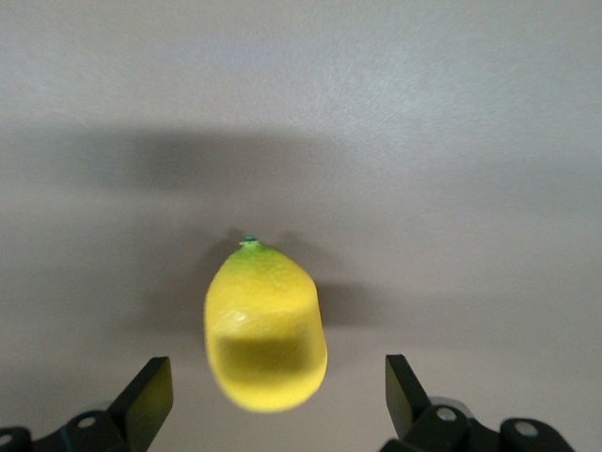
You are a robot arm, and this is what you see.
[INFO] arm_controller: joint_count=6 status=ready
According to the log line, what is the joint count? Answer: The joint count is 6.
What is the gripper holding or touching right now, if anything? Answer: The gripper isn't holding or touching anything.
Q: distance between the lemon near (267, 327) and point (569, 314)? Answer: roughly 19.2 cm
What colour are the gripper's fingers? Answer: The gripper's fingers are black.
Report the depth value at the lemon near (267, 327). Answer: Around 15.7 cm.
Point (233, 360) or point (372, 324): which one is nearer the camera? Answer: Point (233, 360) is nearer the lens.
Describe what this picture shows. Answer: A yellow lemon with a green tip sits on a plain grey surface, with two black gripper fingers at the bottom edge of the view.
